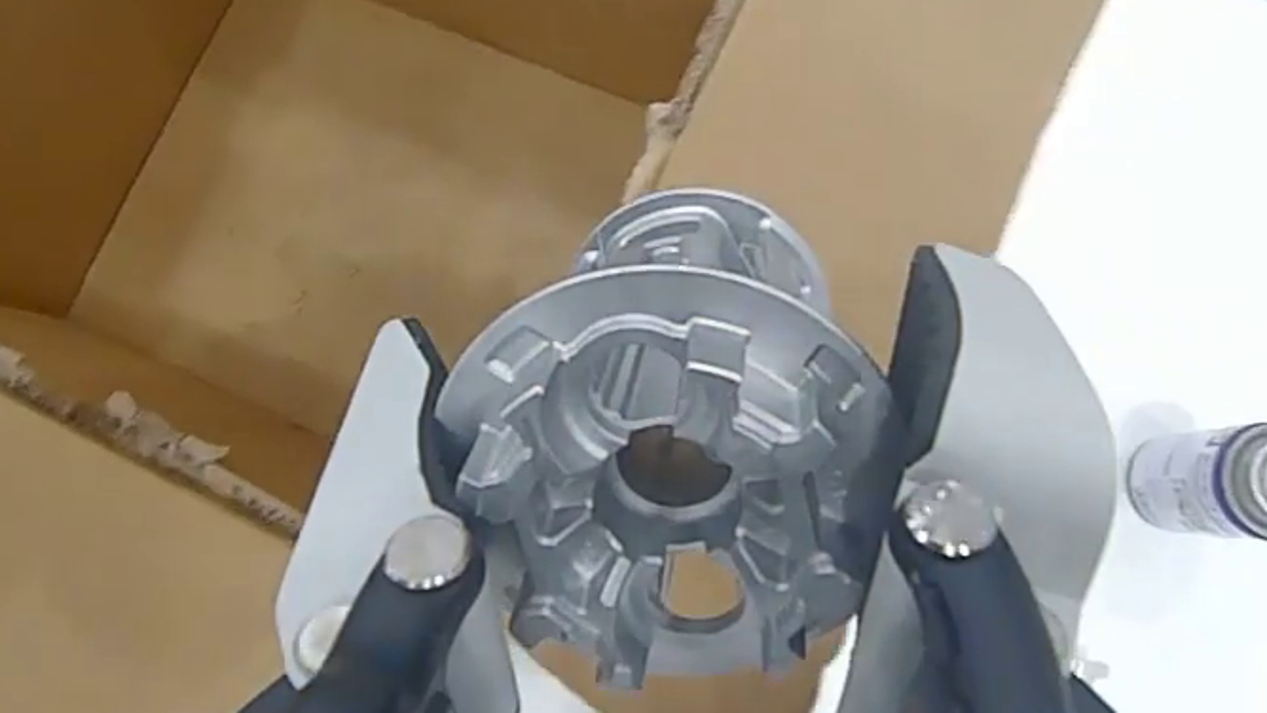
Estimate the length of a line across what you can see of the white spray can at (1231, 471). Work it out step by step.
Actual span ≈ 4.2 cm
Edges: (1231, 427), (1231, 537)
Apparent span = 537 - 427 = 110 px
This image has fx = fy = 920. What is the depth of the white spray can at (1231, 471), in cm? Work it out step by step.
Depth = focal length × actual span / apparent span = 920 × 4.2 / 110 = 35.1 cm
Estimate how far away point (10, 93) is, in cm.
39.5
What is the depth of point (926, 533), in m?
0.080
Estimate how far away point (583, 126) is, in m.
0.459
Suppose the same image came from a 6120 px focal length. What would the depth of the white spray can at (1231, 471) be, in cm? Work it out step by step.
Depth = focal length × actual span / apparent span = 6120 × 4.2 / 110 = 233.7 cm
